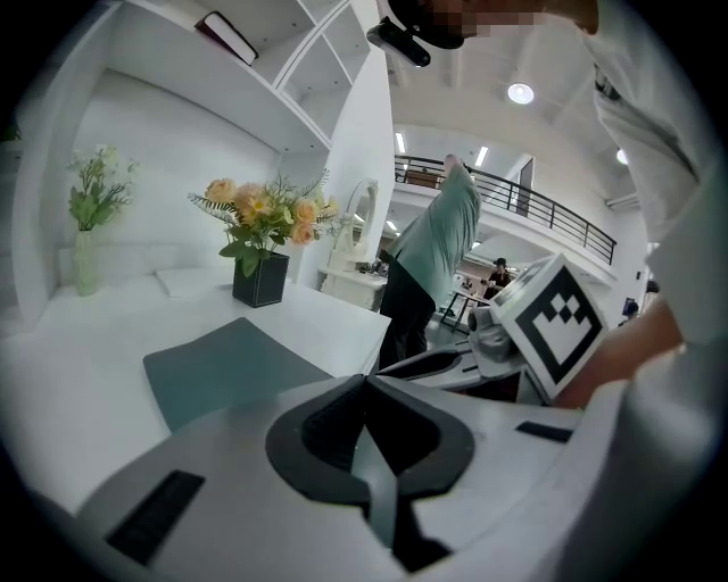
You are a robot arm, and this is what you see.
**Estimate depth: the spot at pixel (363, 233). Measure in centimetres. Leave out the unit.**
175.7

**Of the spot at pixel (468, 388) and the spot at pixel (298, 165), which has the smaller depth?**
spot at pixel (468, 388)

**From where this photo was taken, how far away is the spot at pixel (357, 169) (centimetres)? Leave out the unit.**
121.8

**Compare the depth of the spot at pixel (503, 160) and the spot at pixel (234, 208). Which is farther?**
spot at pixel (503, 160)

**Can you tell how far the spot at pixel (262, 144) is from the camera (centimetres)? Leave out the unit.**
48.7

